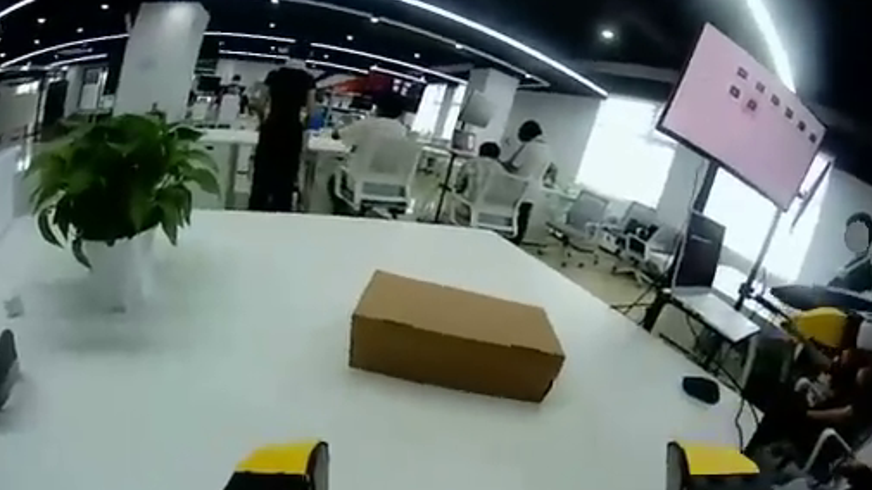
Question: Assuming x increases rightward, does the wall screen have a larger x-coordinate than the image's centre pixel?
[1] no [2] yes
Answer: 2

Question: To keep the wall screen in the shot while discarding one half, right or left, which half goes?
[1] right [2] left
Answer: 2

